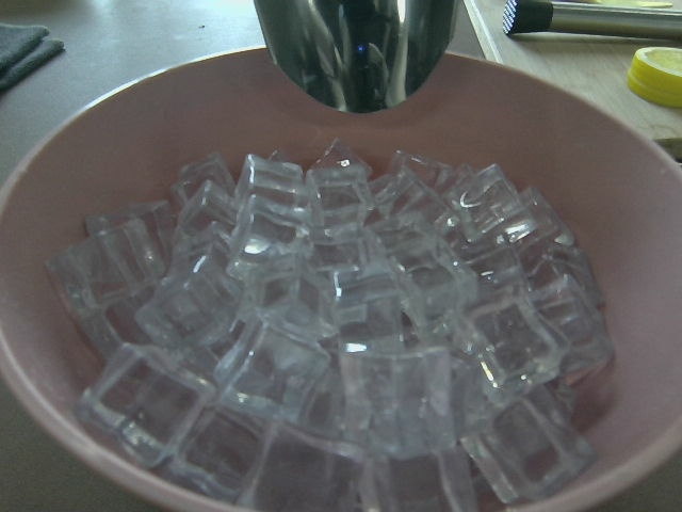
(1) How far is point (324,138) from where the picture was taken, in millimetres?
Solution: Along the camera's viewing axis, point (324,138) is 233 mm out.
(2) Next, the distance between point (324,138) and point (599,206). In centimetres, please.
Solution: Measured in 3D, the distance from point (324,138) to point (599,206) is 12.1 cm.
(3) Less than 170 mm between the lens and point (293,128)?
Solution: no
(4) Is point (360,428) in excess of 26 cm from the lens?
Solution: no
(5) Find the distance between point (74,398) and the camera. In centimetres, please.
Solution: In camera coordinates, point (74,398) has a depth of 12.0 cm.
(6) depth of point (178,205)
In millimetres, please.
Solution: The range from the camera to point (178,205) is 208 mm.
